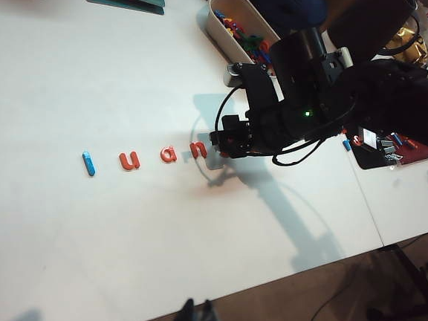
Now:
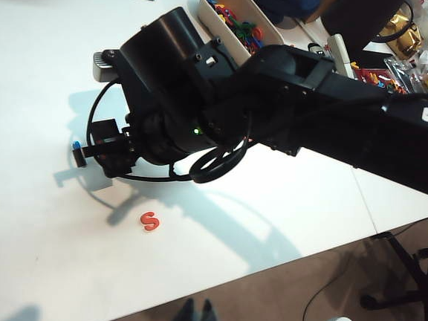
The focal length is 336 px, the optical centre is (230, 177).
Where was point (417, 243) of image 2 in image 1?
[424, 256]
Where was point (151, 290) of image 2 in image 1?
[157, 301]
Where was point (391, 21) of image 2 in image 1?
[398, 34]
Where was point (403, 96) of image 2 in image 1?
moved
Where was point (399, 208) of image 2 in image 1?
[406, 220]
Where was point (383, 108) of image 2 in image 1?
moved
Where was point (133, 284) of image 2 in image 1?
[139, 295]
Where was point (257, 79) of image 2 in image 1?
moved
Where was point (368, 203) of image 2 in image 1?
[374, 216]
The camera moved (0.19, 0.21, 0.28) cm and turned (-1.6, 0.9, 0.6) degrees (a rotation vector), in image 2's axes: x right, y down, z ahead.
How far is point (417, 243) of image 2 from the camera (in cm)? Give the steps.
Same point in image 1: (424, 256)
Lens distortion: small
Corrected for the turn = (424, 256) rotated by (1.6, -0.9, -0.6) degrees = (417, 244)
Parallax in y = 244 − 243 = 1 px, too small to triangulate
Depth by eye ≈ 193.1 cm
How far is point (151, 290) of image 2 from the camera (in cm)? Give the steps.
Same point in image 1: (157, 301)
Lens distortion: small
Corrected for the turn = (157, 301) rotated by (1.6, -0.9, -0.6) degrees = (153, 292)
Parallax in x = 153 − 151 = 2 px, too small to triangulate
Depth by eye ≈ 40.8 cm
